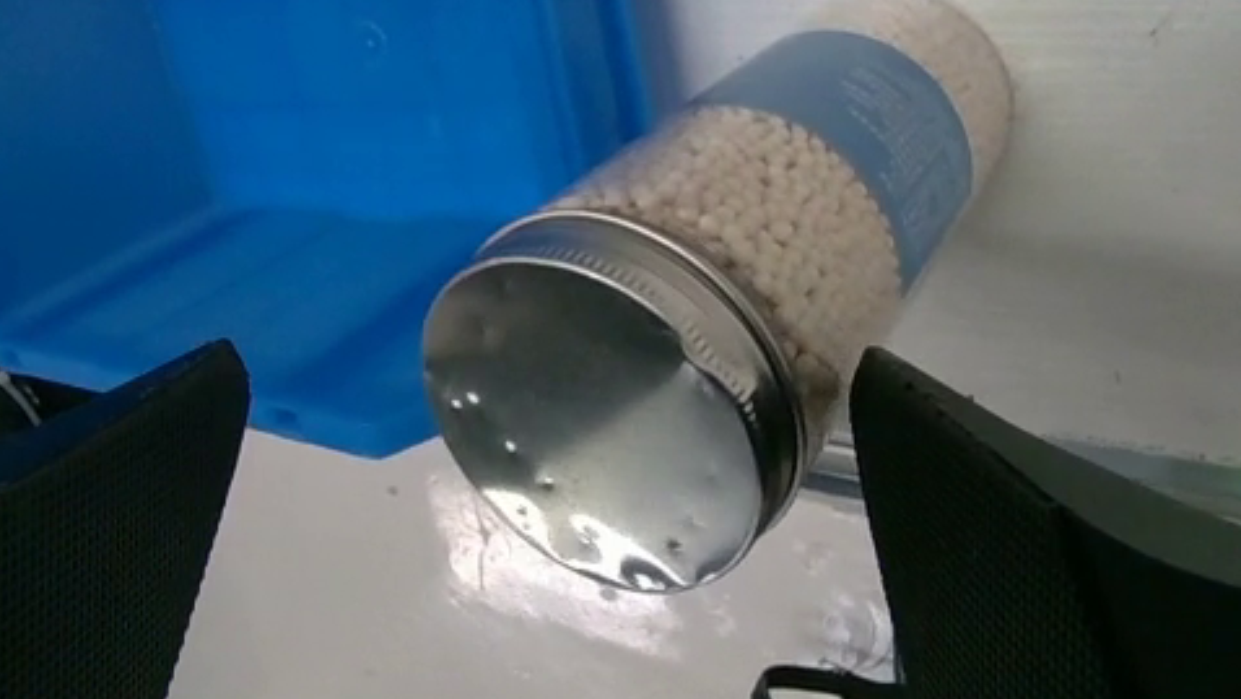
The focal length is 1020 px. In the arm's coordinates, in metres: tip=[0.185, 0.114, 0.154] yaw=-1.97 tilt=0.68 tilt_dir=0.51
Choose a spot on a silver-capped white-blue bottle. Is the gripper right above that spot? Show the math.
Silver-capped white-blue bottle: pixel (798, 211)
Going straight down, the gripper lands at: (546, 365)
Offset right in the image ≈ 0.024 m
Offset up in the image ≈ 0.018 m
Image right, in the arm's axes = (cos(yaw), sin(yaw)) = (cos(-1.97), sin(-1.97)) = (-0.389, -0.921)
Image up, in the arm's axes = (-sin(yaw), cos(yaw)) = (0.921, -0.389)
Move = offset right · image right + offset up · image up = 0.024 · (-0.389, -0.921) + 0.018 · (0.921, -0.389) = (0.007, -0.029) m
Goal = tip + move = (0.185, 0.114) + (0.007, -0.029) = (0.192, 0.085) m
Distance to move = √(0.007² + (-0.029)²) = 0.030 m
Lined up (within 0.02 m)? 0.030 ≥ 0.02, so no
